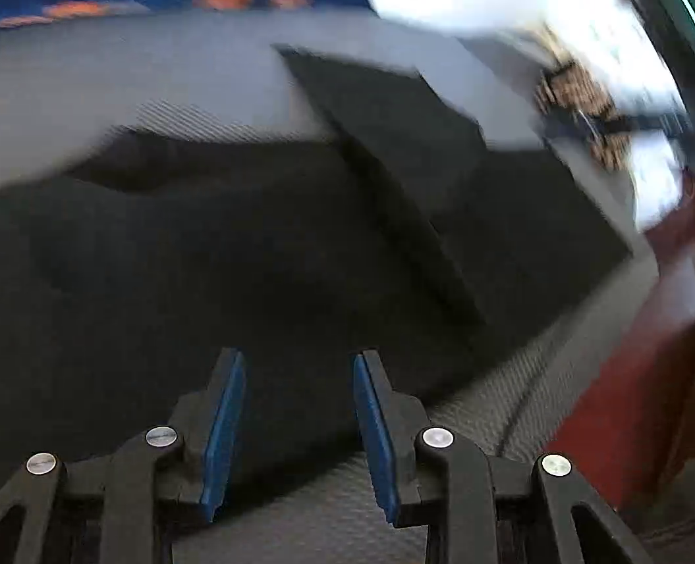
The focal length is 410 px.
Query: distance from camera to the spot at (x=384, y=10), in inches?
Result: About 24.2 in.
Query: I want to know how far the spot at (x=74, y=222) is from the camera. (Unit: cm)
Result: About 17.2 cm.
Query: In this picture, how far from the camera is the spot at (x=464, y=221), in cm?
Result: About 30.1 cm.
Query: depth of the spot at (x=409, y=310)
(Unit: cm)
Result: About 23.2 cm.
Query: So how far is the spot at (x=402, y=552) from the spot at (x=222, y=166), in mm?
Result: About 237 mm.
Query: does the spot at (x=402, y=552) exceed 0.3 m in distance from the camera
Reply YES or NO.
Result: NO.
